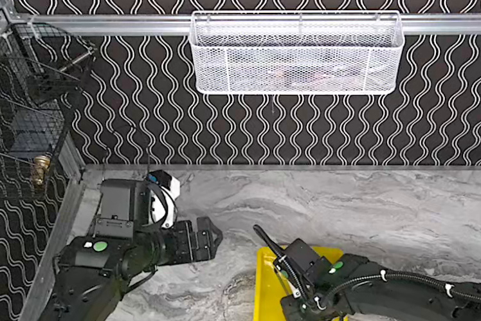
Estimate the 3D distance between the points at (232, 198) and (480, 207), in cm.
59.9
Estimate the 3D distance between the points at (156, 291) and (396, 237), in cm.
54.7
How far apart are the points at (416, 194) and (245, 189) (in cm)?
42.0
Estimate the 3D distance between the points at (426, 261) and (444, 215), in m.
0.14
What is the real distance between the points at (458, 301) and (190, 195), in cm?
77.6
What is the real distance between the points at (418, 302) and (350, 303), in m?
0.12
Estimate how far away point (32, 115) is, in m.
0.81
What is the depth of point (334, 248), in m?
1.08
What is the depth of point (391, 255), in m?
1.07
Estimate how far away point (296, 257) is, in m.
0.75
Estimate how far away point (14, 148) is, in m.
0.87
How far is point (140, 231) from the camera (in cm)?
67.7
